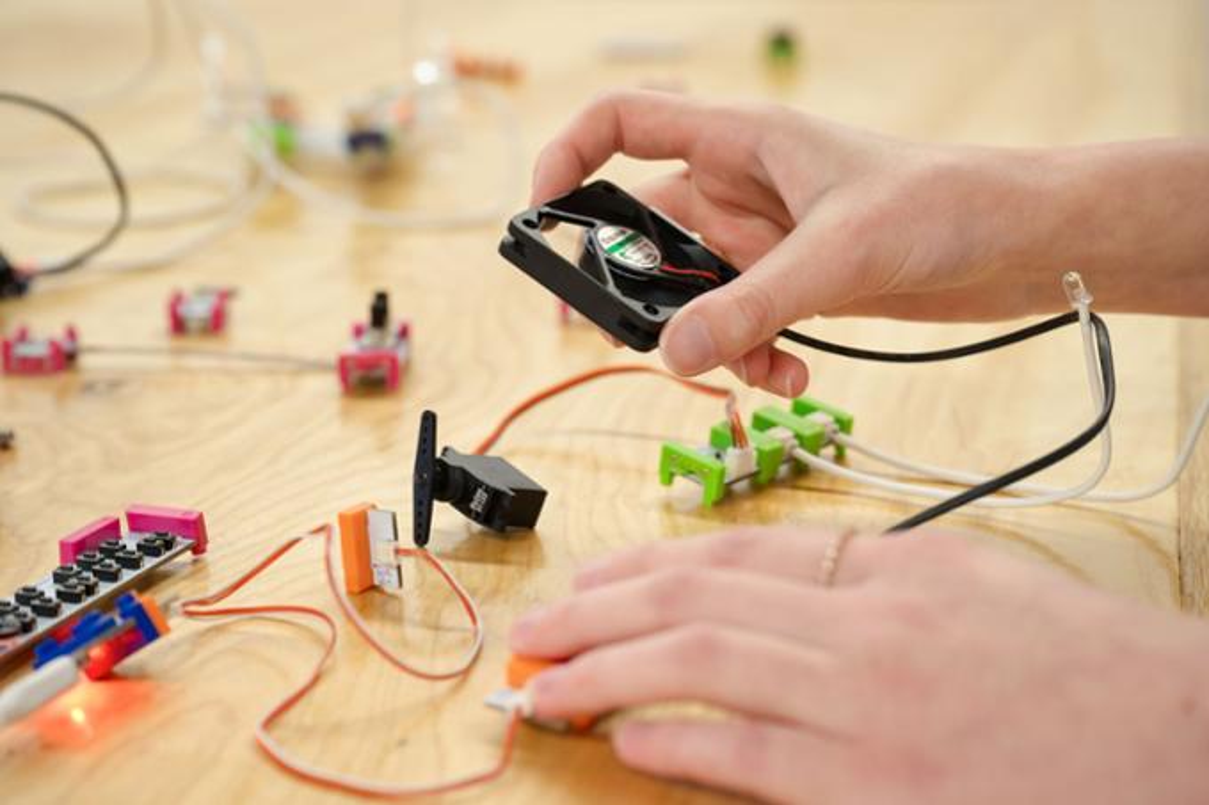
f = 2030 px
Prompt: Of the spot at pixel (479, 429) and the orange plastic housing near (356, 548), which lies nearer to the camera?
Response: The orange plastic housing near (356, 548).

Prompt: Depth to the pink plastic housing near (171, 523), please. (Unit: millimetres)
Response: 508 millimetres.

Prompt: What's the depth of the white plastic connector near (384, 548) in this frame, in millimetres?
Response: 491 millimetres.

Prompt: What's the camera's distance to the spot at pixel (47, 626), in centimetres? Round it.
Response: 46 centimetres.

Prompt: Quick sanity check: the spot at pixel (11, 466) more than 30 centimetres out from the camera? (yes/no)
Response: Yes.

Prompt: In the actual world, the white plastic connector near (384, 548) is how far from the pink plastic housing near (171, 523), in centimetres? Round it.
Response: 6 centimetres.

